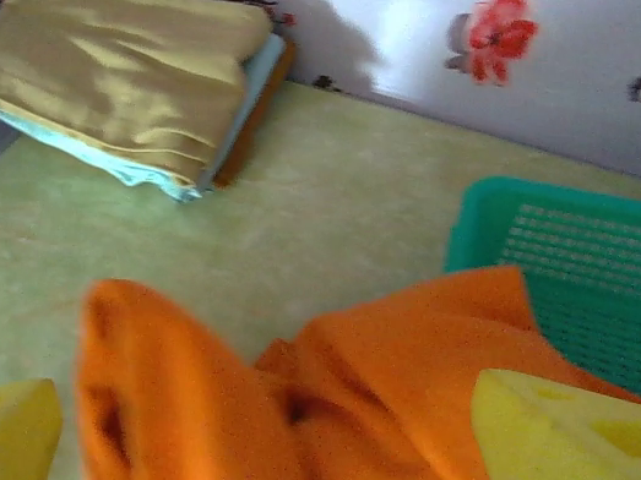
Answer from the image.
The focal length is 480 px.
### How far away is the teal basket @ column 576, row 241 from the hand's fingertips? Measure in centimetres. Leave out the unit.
42.4

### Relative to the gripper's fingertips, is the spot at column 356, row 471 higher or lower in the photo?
lower

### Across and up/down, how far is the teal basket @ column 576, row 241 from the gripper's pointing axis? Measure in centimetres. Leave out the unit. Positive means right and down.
[27.7, 12.5]

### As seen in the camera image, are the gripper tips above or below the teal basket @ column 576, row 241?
below

